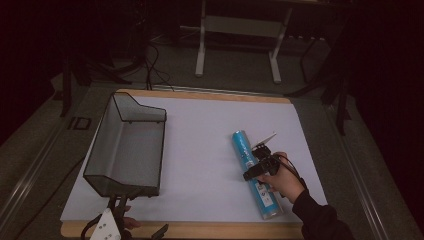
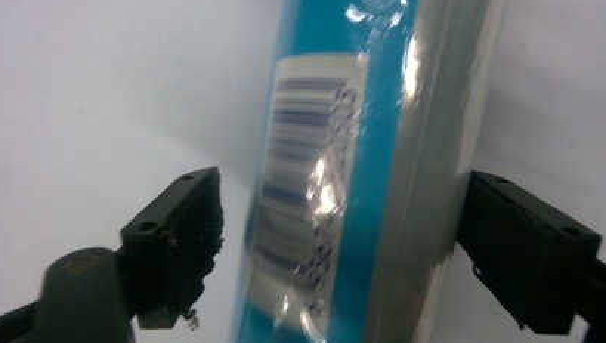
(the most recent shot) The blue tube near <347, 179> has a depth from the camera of 66 mm.
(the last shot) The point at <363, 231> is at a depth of 67 mm.
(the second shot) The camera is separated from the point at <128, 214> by 139 mm.
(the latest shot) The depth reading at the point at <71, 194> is 142 mm.
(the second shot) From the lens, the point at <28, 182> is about 144 mm away.
